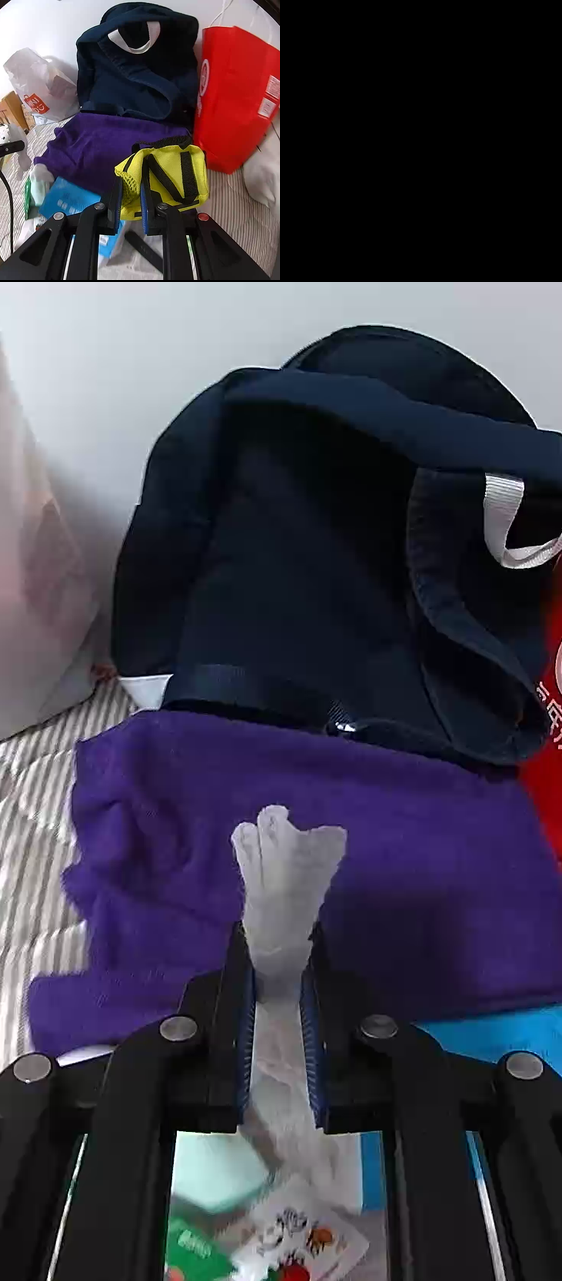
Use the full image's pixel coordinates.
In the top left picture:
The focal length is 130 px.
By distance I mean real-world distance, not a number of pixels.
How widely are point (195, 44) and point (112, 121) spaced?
0.323m

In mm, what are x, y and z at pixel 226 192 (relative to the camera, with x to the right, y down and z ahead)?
(190, 109, 225)

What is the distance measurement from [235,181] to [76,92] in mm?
559

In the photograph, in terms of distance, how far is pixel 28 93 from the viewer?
0.287 m

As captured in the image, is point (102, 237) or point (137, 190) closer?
point (137, 190)

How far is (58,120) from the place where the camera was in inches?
16.80

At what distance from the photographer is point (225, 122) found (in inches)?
7.04

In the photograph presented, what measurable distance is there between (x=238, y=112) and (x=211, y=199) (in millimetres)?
171

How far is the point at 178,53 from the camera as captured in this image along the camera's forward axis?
26.9cm

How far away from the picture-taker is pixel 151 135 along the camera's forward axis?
328mm

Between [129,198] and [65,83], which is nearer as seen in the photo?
[129,198]

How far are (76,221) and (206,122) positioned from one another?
22.8 centimetres

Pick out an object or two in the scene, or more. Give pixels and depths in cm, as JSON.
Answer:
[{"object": "yellow pouch", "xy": [167, 176], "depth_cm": 13.1}, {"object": "blue packet", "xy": [68, 198], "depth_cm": 17.9}, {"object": "purple cloth", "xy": [93, 146], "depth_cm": 32.6}, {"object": "green box", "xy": [28, 200], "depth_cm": 20.6}, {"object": "red paper bag", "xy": [240, 96], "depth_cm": 14.0}]

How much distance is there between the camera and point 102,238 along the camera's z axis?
0.455ft

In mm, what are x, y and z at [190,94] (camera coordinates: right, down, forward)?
(126, -114, 304)

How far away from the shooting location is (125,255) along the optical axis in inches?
6.25

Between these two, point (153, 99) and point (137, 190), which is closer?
point (137, 190)

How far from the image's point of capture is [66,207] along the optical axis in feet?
0.548
